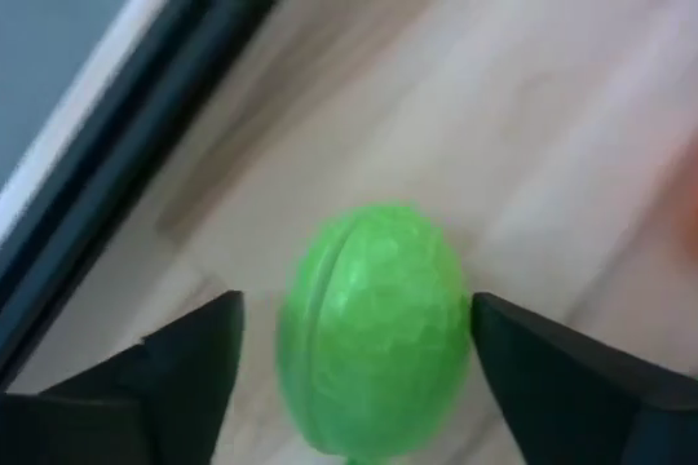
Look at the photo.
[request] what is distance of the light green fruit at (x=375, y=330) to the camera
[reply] 4.0 in
